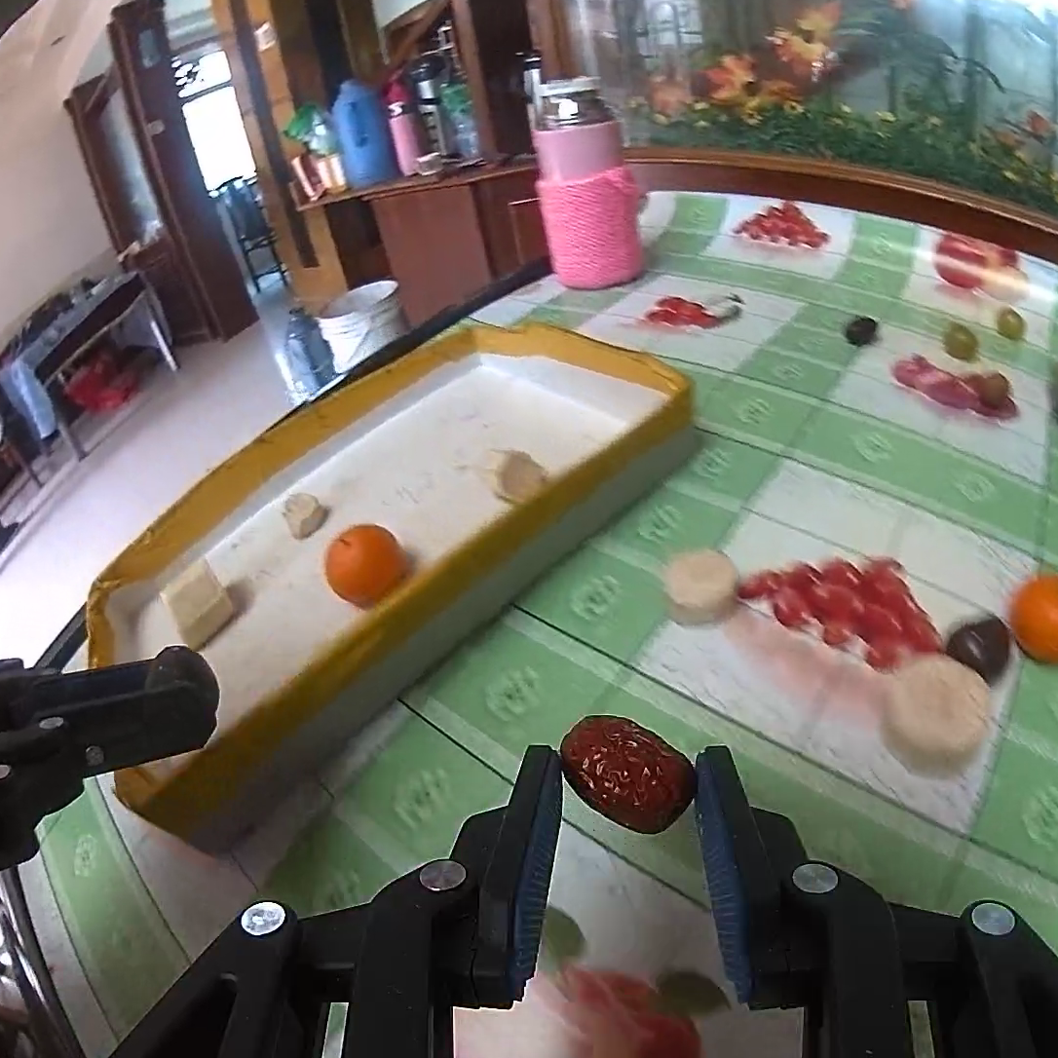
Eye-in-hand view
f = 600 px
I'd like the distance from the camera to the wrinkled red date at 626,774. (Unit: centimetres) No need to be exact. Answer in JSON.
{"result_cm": 11}
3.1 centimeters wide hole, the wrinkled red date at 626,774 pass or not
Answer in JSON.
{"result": true}
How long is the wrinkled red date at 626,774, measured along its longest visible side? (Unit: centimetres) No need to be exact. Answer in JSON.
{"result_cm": 3}
